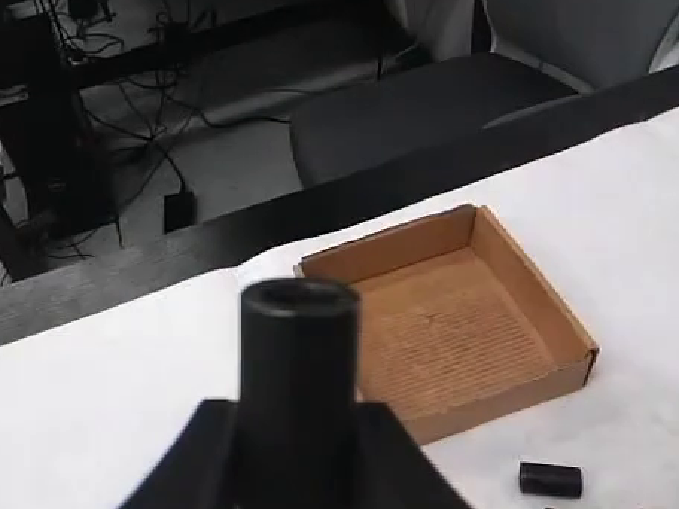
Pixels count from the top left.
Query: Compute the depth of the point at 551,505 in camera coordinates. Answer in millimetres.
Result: About 444 millimetres from the camera.
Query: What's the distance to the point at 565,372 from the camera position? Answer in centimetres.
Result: Roughly 47.2 centimetres.
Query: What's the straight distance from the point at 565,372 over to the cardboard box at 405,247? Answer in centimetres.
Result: Approximately 15.7 centimetres.
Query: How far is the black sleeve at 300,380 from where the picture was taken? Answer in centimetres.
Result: Looks like 9.9 centimetres.
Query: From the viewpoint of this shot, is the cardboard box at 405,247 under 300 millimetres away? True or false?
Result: False
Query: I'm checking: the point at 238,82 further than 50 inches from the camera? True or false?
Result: True
